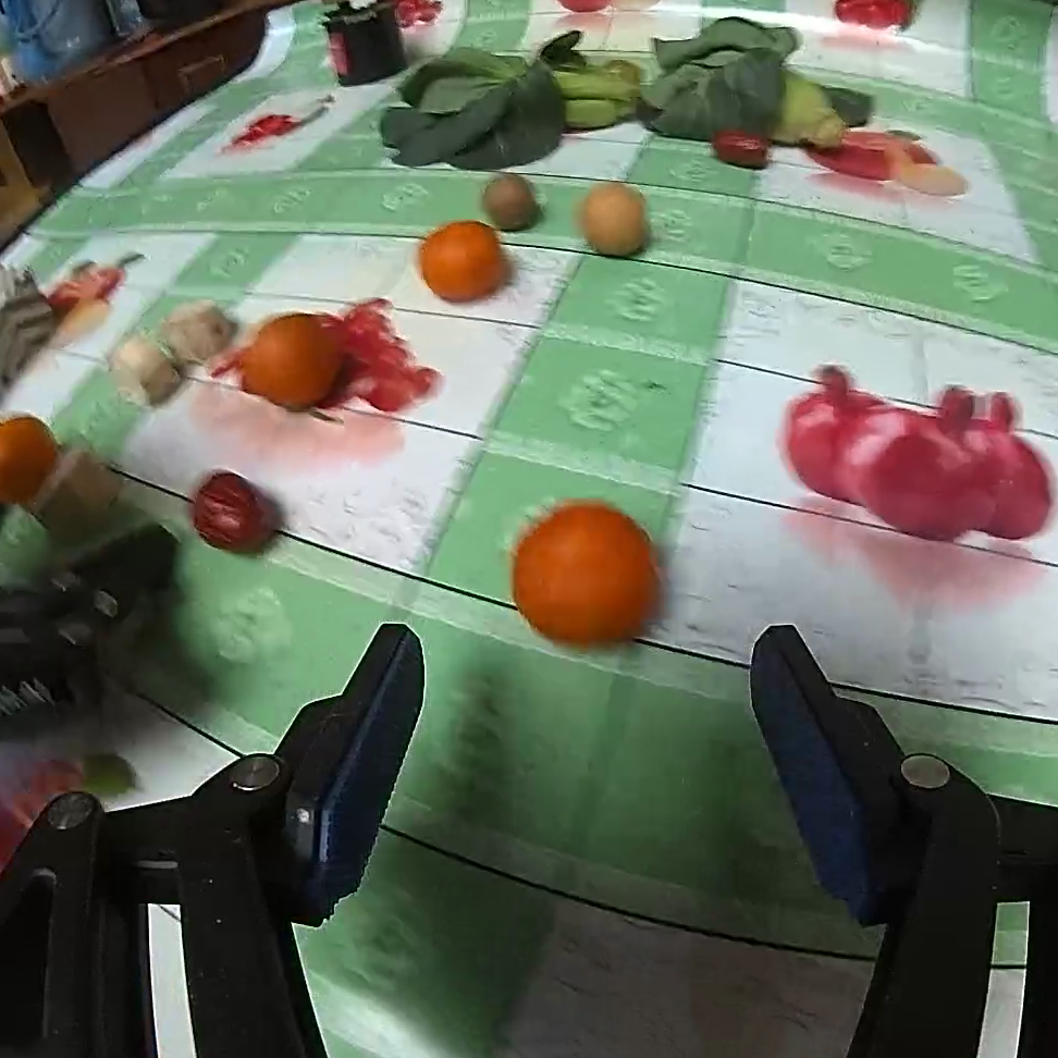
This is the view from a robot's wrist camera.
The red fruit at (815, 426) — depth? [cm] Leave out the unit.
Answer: 18.8
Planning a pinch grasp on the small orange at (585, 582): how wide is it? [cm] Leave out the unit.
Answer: 3.1
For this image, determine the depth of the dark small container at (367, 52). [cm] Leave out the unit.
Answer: 40.0
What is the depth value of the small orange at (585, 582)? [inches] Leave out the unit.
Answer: 5.4
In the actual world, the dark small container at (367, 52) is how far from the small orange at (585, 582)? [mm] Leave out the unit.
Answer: 446
